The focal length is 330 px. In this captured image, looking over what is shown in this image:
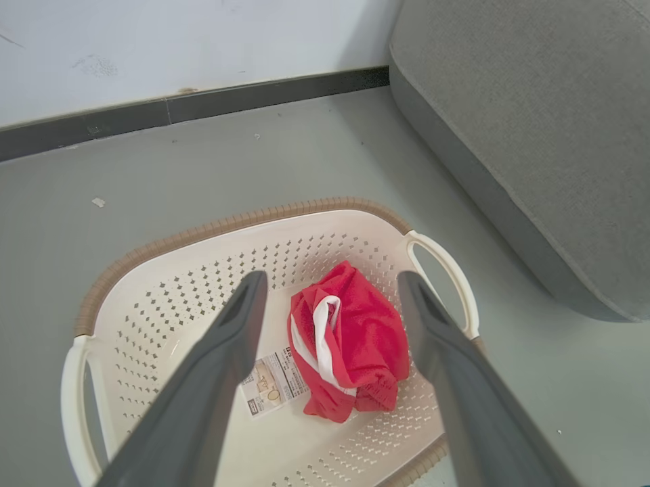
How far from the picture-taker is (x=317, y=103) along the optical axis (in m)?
0.631

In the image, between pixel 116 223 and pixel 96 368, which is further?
pixel 116 223

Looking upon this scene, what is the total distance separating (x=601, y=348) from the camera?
500 millimetres

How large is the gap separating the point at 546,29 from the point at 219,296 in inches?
18.41

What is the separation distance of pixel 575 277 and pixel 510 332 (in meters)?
0.121

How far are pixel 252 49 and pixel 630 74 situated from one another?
469 millimetres

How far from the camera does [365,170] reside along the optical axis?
0.573m

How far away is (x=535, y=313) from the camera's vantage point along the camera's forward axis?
1.656ft

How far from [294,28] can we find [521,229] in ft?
1.493

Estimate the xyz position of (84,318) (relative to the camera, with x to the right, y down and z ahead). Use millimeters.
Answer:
(-164, 51, 229)

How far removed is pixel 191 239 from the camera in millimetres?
271

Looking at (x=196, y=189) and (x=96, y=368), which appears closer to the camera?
(x=96, y=368)

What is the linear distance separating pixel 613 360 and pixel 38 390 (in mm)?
761

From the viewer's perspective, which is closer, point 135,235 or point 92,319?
point 92,319

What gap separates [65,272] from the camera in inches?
15.41

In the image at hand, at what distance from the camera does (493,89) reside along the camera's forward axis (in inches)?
16.05

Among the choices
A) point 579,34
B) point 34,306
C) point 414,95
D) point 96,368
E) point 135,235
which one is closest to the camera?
point 96,368

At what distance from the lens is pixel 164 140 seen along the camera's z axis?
0.513 meters

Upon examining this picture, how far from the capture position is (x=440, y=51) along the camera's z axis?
0.457m

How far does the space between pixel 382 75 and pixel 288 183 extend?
0.341 metres

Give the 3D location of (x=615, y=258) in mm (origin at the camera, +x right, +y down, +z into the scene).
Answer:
(339, 18, 362)

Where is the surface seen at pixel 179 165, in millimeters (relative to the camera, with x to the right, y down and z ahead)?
(-215, -116, 495)

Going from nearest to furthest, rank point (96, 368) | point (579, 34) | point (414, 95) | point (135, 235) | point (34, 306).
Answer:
point (96, 368) → point (579, 34) → point (34, 306) → point (135, 235) → point (414, 95)
